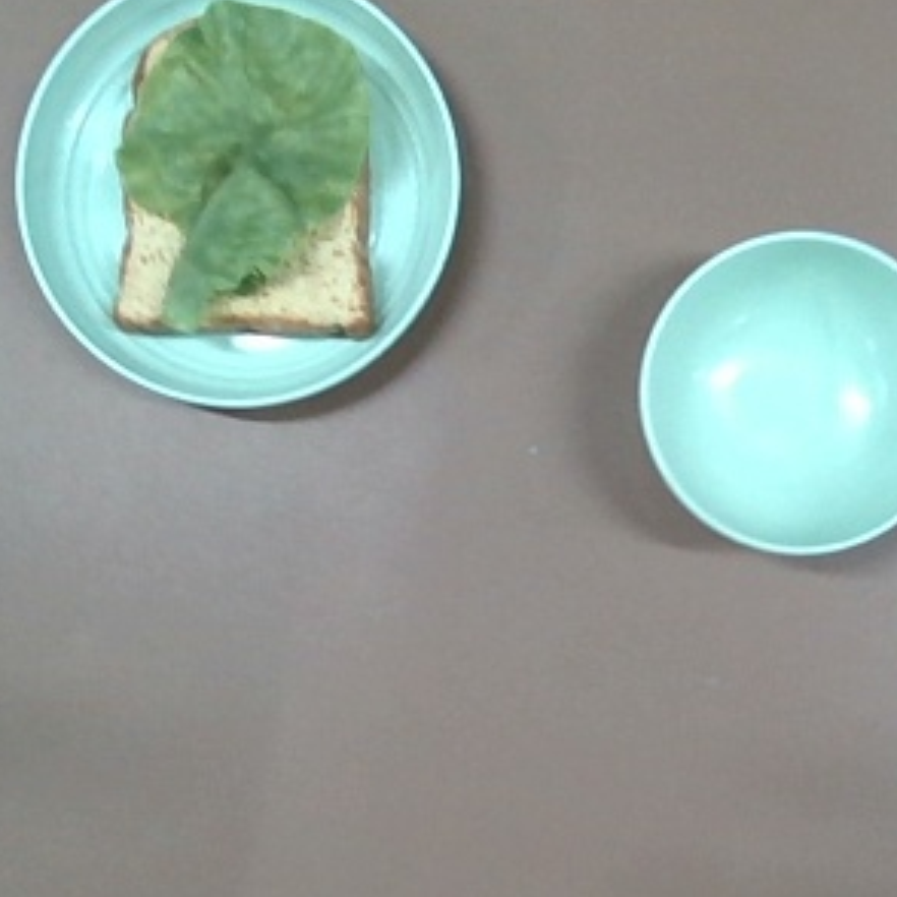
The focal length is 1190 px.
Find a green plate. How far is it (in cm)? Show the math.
Position in the image: (71, 126)
Edges: (16, 184), (459, 184)
Apparent size = 459 - 16 = 443 px
Real size ~ 19.8 cm
Distance = focal length * real size / apparent size = 1190 * 19.8 / 443 = 53.2 cm
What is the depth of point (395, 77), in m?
0.527
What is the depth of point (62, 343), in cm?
55.0
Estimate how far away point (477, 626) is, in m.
0.551
